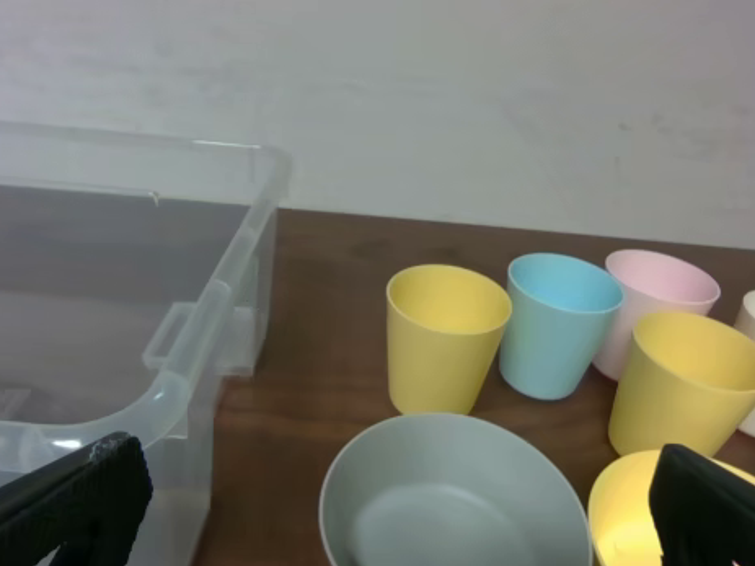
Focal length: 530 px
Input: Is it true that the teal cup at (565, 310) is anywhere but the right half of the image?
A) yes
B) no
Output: B
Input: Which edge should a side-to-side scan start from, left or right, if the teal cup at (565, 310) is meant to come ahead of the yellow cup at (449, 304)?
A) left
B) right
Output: B
